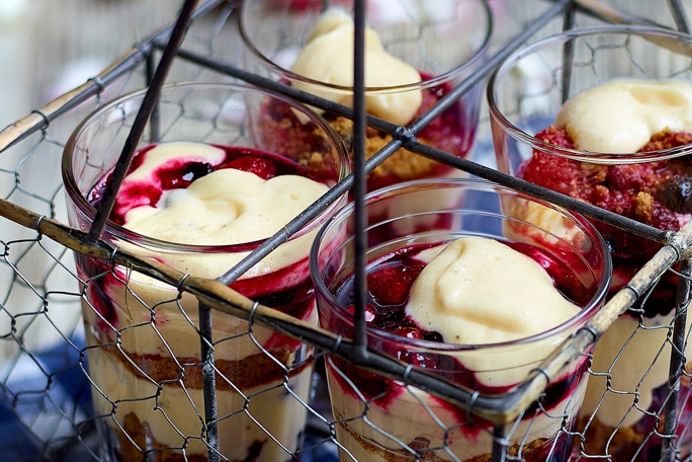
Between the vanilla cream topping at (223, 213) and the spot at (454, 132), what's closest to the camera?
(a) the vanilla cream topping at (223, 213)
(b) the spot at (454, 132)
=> (a)
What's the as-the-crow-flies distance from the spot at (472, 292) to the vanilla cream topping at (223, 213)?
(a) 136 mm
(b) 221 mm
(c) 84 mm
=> (c)
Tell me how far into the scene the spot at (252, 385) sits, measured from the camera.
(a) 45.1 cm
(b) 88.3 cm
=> (a)
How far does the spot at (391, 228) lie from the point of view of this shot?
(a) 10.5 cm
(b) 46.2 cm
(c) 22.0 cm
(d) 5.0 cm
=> (b)
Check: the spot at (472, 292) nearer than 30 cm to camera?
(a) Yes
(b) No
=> (b)
